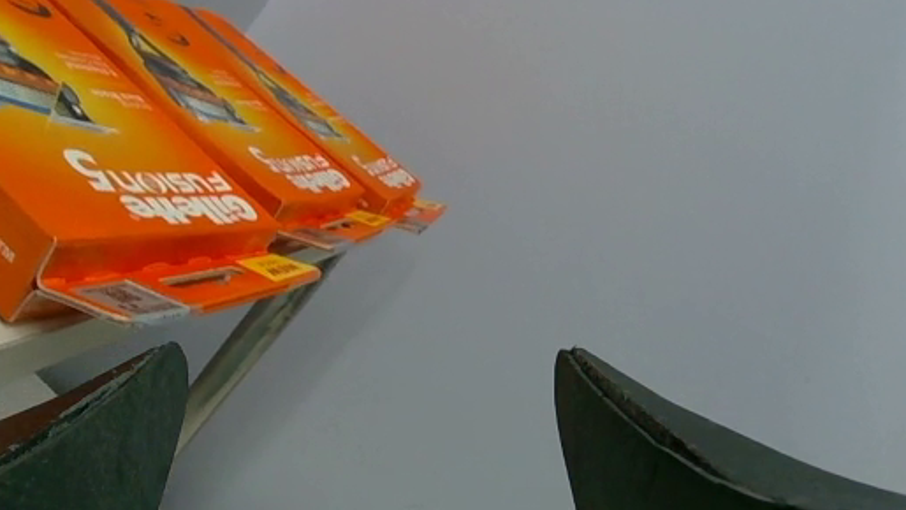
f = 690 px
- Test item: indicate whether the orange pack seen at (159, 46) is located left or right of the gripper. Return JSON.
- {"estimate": "left"}
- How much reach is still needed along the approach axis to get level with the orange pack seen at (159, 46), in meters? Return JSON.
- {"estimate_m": 0.194}
